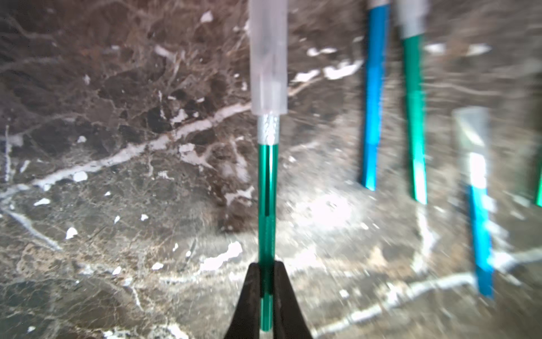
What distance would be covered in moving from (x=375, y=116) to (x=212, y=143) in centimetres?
9.8

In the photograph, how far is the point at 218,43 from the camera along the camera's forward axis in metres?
0.103

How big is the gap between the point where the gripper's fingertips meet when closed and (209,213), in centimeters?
5.1

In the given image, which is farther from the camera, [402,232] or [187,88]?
[402,232]

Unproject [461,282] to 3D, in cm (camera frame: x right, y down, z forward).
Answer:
(15.6, 8.8, 15.2)

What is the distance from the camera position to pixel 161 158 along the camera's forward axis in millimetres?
114

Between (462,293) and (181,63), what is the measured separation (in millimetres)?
260

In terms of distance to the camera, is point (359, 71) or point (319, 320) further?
point (319, 320)

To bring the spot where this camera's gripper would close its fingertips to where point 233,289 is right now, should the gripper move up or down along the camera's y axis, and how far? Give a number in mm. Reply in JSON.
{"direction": "down", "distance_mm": 34}

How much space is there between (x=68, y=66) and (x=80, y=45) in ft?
0.041

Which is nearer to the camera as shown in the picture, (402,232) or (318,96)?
(318,96)

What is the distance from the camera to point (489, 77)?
11.9cm

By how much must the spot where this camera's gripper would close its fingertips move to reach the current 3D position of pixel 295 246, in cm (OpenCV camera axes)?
(2.1, 0.3, 3.8)

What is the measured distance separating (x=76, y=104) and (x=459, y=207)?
0.253m

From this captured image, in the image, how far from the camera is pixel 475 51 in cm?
11.5

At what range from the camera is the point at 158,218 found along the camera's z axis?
0.397ft

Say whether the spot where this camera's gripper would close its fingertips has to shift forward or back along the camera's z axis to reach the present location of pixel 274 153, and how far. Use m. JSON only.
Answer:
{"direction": "back", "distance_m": 0.029}

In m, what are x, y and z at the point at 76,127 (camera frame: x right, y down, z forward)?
(-0.106, -0.019, 0.106)

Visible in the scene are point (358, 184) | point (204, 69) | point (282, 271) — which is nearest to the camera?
point (282, 271)

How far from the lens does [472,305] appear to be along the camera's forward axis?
0.158m

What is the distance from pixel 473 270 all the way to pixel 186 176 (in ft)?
0.745

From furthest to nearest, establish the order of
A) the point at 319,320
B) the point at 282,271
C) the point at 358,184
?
the point at 319,320
the point at 358,184
the point at 282,271

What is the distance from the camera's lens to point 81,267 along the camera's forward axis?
124 mm

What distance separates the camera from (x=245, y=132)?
0.114 m

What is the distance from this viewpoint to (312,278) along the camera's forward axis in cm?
14.0

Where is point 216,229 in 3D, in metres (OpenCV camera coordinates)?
(-0.033, 0.040, 0.126)

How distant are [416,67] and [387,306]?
163 millimetres
